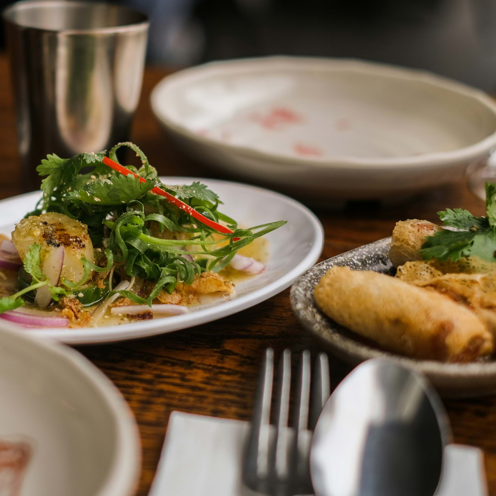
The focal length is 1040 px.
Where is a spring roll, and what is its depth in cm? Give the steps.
Pixel: (402, 316)
Edge pixels: (316, 286), (493, 348)
Size in the image = sqrt((493 - 316)^2 + (348 - 286)^2) = 188 px
Actual size ≈ 7.5 cm
Distance = focal length * actual size / size in the image = 1040 * 7.5 / 188 = 41.5 cm
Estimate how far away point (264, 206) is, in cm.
55.5
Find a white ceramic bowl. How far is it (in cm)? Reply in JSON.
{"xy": [328, 125], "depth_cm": 73.3}
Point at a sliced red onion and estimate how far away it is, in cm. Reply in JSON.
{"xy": [30, 318], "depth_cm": 45.1}
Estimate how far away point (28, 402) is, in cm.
35.8
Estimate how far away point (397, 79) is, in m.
0.745
